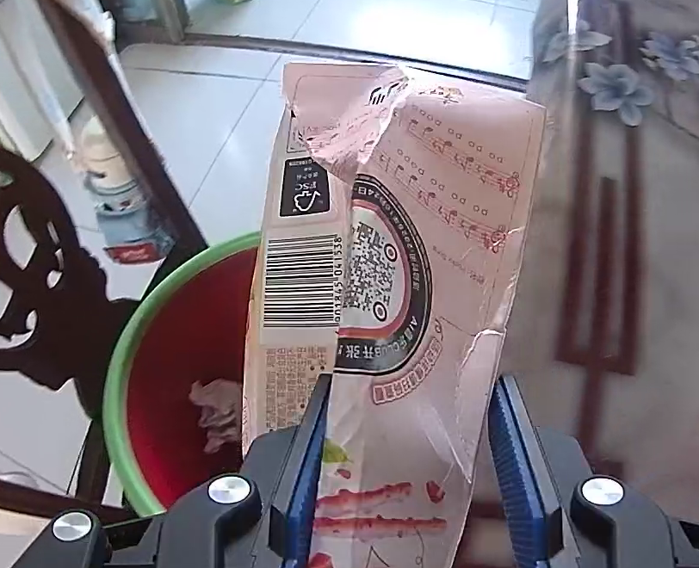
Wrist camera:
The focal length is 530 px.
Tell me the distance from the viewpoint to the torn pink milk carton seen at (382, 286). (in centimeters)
Approximately 10.3 centimeters.
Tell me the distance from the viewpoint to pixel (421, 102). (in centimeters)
Approximately 12.8 centimeters.
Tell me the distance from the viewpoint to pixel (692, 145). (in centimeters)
Approximately 29.5 centimeters.
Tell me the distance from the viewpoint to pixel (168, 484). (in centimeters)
Approximately 32.3 centimeters.
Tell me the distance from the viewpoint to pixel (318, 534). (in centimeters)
Approximately 8.4 centimeters.
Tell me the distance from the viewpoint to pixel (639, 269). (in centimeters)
Approximately 25.4 centimeters.
